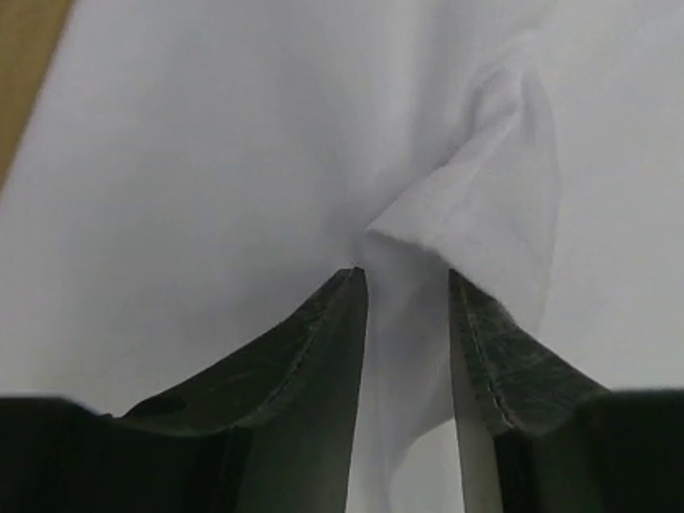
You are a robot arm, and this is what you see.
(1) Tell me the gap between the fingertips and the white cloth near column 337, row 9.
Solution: 64 millimetres
